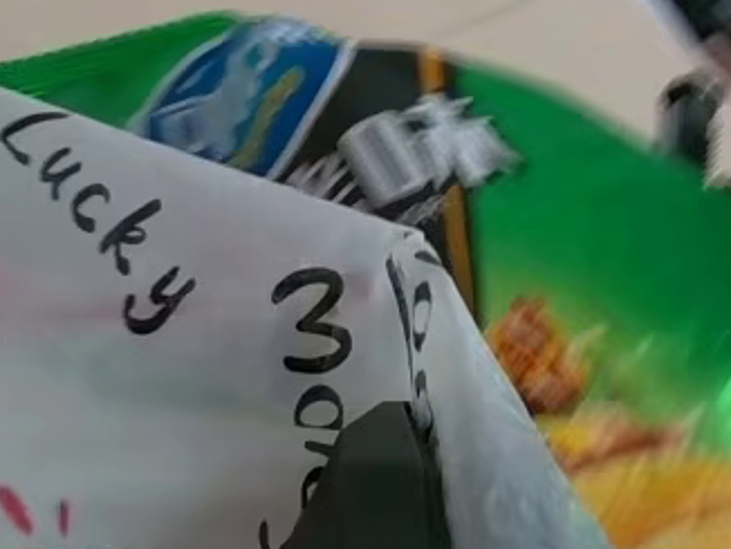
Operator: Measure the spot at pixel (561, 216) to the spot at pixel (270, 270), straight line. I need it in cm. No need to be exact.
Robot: 4 cm.
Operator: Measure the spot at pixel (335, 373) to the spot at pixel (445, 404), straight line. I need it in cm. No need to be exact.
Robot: 2 cm.
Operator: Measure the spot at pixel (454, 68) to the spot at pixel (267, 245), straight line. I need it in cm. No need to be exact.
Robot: 5 cm.
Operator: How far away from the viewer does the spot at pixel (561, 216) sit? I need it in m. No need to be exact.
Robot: 0.12 m.
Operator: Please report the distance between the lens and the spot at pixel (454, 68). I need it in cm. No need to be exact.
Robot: 14 cm.
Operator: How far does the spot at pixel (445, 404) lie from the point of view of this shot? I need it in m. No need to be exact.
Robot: 0.09 m.
